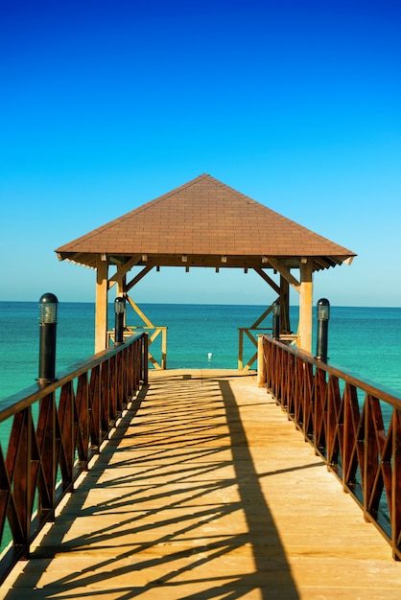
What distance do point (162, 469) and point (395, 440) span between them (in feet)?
7.32

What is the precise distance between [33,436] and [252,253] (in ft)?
22.1

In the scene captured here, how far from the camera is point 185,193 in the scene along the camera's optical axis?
36.9ft

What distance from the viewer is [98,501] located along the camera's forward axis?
3607mm

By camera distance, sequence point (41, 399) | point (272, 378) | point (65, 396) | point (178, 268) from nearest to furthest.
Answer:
1. point (41, 399)
2. point (65, 396)
3. point (272, 378)
4. point (178, 268)

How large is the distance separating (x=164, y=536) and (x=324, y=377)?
2.14m

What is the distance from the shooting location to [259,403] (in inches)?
303

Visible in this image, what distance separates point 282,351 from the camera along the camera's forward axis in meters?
7.20

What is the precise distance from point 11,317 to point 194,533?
241ft

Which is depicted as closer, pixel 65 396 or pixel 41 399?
pixel 41 399

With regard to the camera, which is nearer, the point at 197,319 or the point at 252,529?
the point at 252,529

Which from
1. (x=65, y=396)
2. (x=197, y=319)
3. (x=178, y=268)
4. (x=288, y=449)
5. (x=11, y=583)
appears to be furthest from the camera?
(x=197, y=319)

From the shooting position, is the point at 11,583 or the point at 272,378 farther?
the point at 272,378

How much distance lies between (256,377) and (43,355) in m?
7.77

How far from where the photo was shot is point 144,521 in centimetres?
325

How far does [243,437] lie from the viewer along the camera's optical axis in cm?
552

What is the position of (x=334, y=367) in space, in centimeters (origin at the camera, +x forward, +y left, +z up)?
(411, -100, -51)

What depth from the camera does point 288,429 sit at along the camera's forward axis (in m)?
5.93

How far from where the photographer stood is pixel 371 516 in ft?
10.5

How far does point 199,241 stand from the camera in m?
9.42

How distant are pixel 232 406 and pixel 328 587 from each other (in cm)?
491

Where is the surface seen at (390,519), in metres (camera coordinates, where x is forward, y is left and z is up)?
(2.80, -0.97, -1.12)

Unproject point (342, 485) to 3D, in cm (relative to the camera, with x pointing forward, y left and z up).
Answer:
(386, -100, -131)
